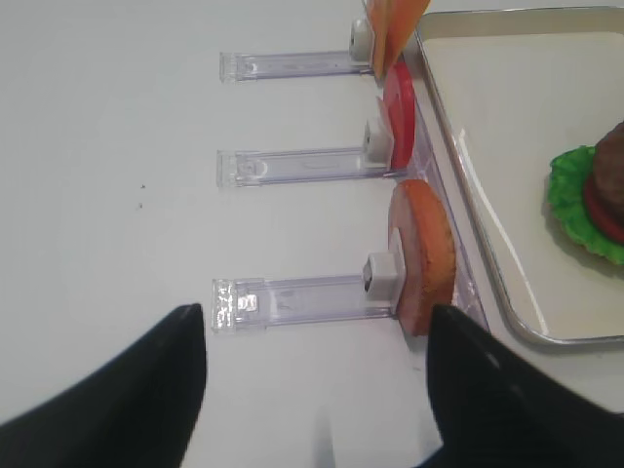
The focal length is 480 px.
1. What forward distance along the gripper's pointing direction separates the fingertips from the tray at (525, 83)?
Approximately 35.9 cm
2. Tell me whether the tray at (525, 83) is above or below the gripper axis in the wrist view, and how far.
1.8 cm up
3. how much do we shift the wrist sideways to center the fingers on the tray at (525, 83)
20.1 cm to the right
